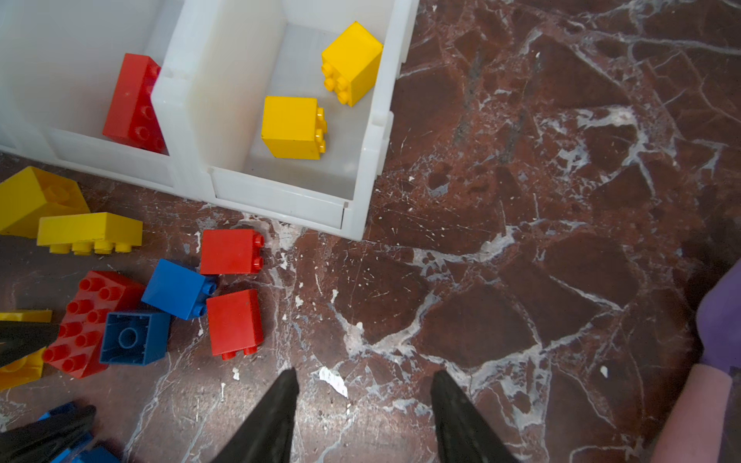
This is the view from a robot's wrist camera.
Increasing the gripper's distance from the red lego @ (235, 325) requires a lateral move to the right.
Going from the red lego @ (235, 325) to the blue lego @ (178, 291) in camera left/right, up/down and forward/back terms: 44 mm to the left, 22 mm up and 4 mm forward.
